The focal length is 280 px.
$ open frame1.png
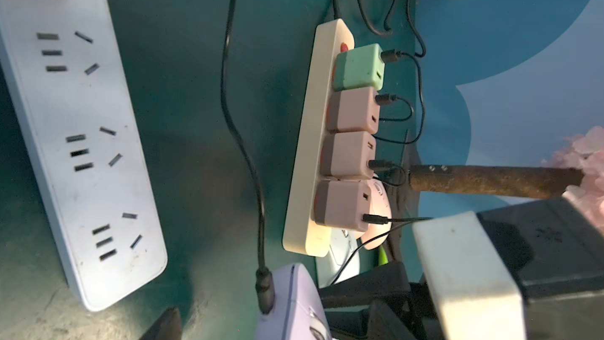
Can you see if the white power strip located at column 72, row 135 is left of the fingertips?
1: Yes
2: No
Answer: 1
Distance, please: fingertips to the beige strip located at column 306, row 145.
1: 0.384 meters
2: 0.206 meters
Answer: 2
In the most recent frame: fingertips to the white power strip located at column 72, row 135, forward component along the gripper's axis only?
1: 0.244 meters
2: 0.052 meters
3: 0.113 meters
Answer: 2
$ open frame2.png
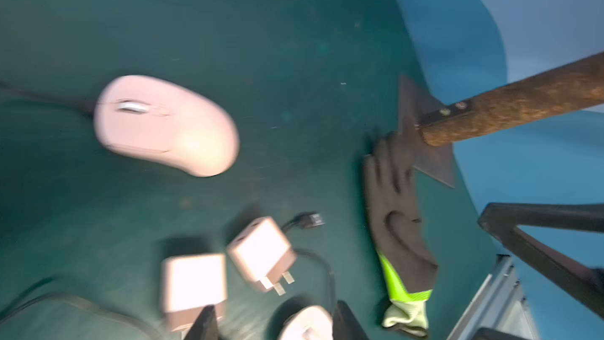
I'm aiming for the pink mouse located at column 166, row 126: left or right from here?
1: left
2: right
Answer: 1
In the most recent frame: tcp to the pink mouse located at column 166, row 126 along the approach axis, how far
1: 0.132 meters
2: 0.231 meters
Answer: 1
